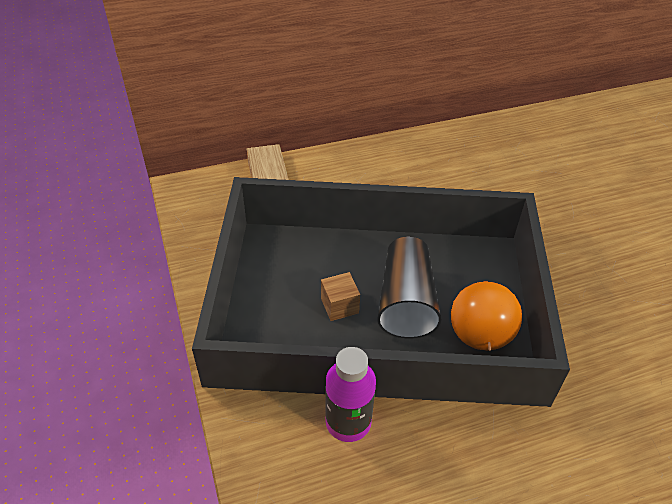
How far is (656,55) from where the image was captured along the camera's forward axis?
5.166ft

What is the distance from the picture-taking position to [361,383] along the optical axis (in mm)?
620

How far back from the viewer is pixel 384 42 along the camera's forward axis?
4.289 ft

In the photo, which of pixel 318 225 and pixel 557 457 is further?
pixel 318 225

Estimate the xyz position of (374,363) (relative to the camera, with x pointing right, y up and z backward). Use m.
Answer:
(0.039, -0.113, -0.670)

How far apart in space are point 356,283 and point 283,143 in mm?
661

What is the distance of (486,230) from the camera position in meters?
0.871

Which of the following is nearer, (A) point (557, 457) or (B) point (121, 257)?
(A) point (557, 457)

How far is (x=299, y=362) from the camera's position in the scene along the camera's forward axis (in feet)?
2.221

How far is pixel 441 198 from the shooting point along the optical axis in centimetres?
83.4

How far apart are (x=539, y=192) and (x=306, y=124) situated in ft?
1.968

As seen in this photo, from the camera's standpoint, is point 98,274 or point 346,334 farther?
point 98,274

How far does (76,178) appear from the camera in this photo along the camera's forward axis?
6.172 ft

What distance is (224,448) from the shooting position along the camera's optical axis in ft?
2.225

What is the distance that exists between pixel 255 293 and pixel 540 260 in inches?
13.37

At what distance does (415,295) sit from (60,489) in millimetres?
930

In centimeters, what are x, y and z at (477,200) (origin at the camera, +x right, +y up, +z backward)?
(17.9, 6.5, -83.2)

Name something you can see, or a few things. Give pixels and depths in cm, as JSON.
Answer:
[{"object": "cube", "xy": [340, 296], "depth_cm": 76.3}, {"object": "cup", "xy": [408, 286], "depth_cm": 73.1}, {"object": "bottle", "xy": [350, 395], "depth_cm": 62.1}]
